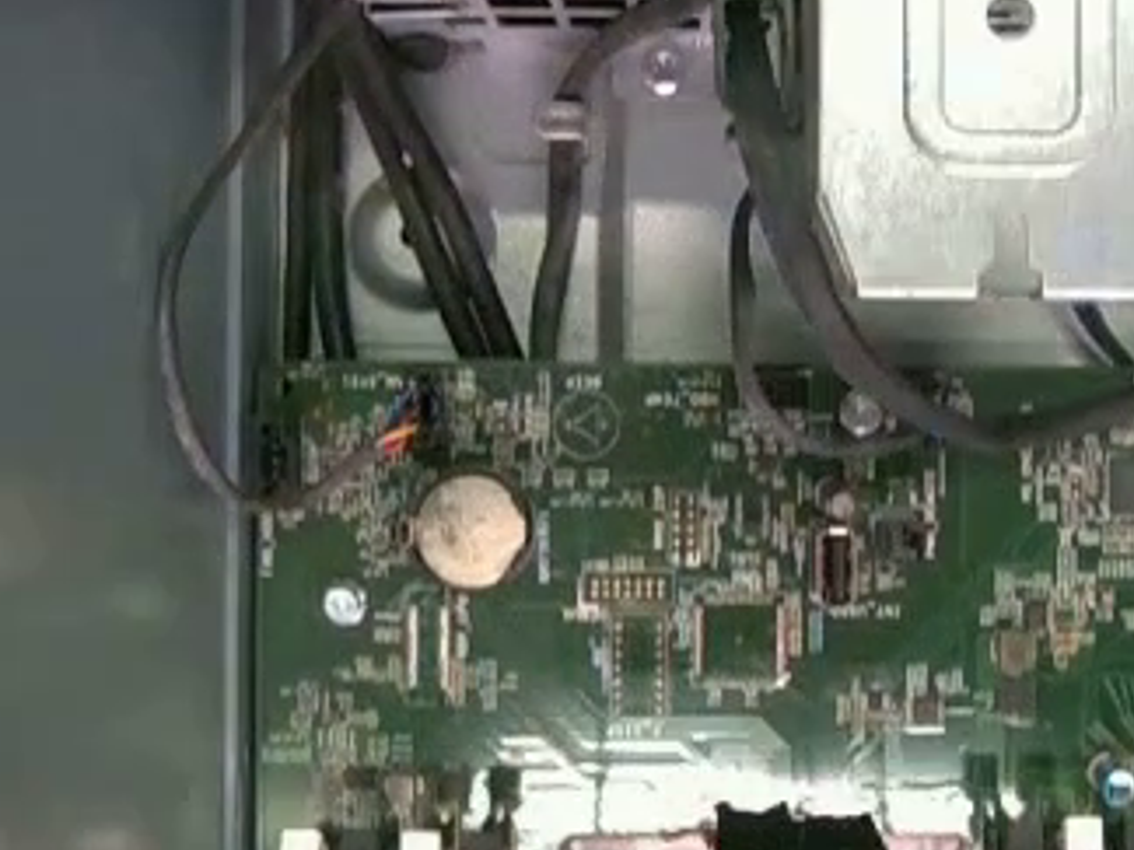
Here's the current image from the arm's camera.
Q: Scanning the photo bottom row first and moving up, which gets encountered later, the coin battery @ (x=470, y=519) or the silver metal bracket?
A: the silver metal bracket
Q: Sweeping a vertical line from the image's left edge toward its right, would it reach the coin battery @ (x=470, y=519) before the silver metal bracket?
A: yes
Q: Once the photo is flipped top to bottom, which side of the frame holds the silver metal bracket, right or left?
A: right
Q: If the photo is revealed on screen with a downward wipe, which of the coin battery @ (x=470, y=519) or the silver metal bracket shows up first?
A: the silver metal bracket
